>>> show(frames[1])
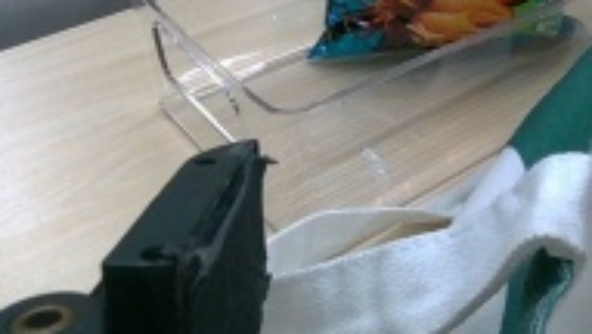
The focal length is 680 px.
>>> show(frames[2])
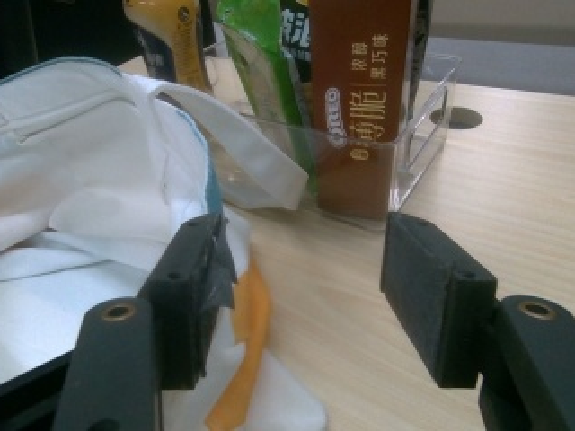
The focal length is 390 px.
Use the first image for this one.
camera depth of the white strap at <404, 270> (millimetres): 122
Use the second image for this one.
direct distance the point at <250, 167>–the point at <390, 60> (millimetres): 97
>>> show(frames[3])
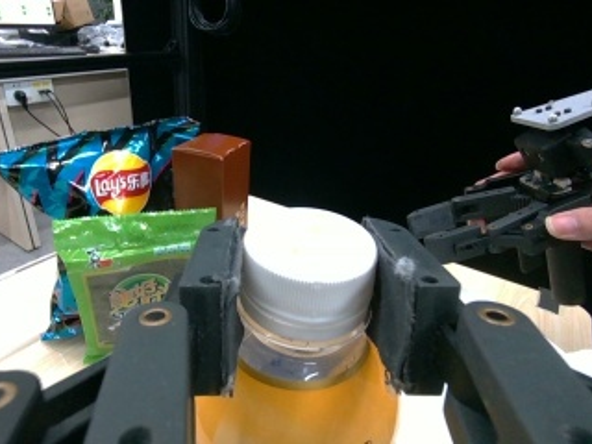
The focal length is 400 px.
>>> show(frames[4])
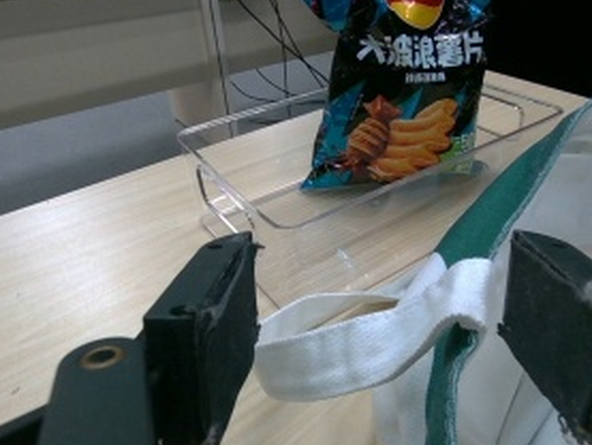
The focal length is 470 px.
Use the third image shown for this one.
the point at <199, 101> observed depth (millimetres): 1405
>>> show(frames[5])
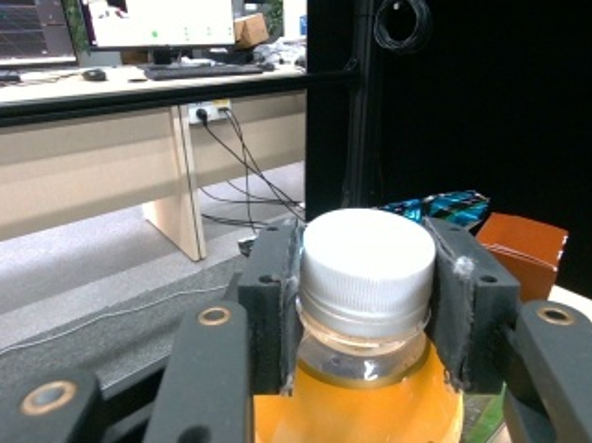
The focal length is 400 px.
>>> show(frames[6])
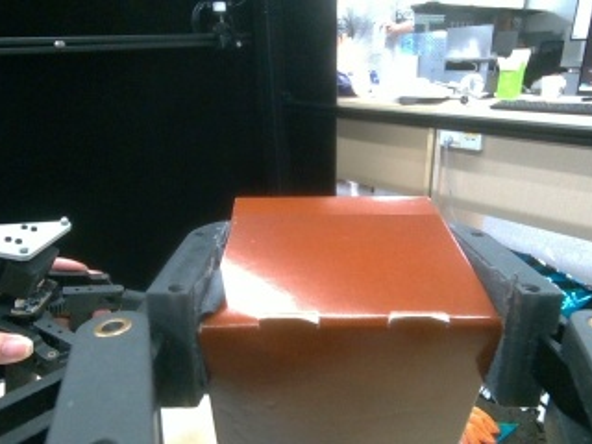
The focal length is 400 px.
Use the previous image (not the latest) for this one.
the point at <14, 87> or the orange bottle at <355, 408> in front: orange bottle at <355, 408>
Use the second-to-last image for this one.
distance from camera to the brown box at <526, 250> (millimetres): 223
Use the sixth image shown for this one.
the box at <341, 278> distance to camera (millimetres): 79
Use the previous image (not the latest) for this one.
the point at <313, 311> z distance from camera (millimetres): 87
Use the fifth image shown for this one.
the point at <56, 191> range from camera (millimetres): 1292
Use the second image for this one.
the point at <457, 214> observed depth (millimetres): 301
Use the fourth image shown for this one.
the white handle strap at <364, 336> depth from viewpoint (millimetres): 146
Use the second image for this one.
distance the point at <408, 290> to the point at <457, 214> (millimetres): 235
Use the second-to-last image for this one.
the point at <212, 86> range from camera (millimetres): 996
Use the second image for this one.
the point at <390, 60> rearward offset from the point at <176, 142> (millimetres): 37
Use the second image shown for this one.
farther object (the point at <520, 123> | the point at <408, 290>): point at <520, 123>
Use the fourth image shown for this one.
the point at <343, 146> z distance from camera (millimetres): 363
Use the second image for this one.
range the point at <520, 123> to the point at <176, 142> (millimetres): 352
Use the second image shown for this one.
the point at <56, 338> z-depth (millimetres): 243
